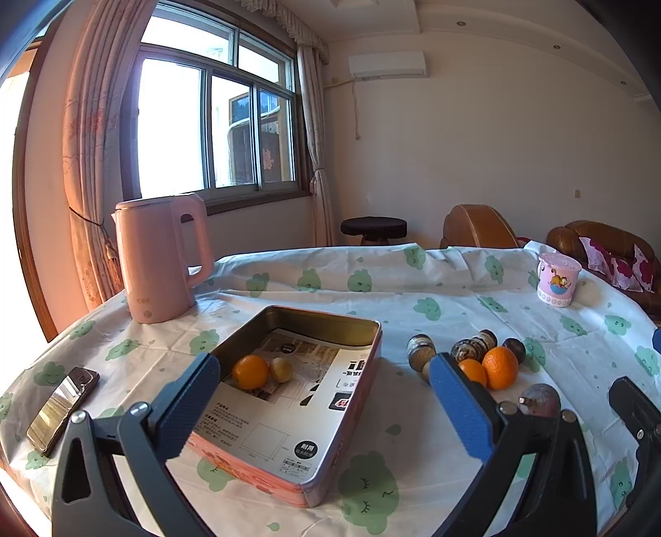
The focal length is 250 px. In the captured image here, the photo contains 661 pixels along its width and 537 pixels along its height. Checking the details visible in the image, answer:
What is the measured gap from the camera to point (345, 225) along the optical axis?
2.159 meters

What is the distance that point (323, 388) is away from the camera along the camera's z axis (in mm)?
240

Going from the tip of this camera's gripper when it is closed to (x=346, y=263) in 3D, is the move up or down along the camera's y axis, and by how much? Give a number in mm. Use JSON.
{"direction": "up", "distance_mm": 70}

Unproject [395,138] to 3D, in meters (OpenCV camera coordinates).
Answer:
(0.712, -1.434, 2.142)

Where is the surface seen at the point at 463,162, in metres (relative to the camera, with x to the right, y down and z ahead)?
(1.357, -1.158, 1.970)

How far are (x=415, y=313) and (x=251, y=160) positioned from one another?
1.808 metres

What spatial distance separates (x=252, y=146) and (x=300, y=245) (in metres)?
0.986

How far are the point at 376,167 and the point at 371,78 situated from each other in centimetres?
103.1

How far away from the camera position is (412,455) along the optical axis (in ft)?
0.517

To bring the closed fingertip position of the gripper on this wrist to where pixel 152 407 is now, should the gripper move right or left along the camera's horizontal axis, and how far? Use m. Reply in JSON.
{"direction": "left", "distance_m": 0.057}

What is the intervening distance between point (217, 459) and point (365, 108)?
2.809 metres

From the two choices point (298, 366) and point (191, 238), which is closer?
point (298, 366)

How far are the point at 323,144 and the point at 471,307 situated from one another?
2.308m

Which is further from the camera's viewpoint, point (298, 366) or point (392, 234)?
point (392, 234)

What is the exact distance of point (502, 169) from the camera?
182.0cm

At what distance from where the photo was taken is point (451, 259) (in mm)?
456

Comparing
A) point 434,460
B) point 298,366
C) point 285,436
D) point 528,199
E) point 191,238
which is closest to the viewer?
point 434,460

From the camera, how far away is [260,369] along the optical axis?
0.237 meters

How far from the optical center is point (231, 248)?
1509 millimetres

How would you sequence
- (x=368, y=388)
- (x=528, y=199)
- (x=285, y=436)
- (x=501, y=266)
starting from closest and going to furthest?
(x=285, y=436), (x=368, y=388), (x=501, y=266), (x=528, y=199)

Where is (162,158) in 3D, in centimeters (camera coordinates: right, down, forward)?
(-86.1, -66.3, 103.1)

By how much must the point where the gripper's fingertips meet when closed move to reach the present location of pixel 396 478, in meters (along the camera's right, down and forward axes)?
(0.055, 0.111, 0.010)

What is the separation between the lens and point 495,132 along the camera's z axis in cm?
171.0

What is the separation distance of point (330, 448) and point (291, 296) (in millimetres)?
313

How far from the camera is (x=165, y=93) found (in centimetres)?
89.5

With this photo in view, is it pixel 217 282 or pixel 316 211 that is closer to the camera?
pixel 217 282

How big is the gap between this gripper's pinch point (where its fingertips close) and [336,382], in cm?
13.5
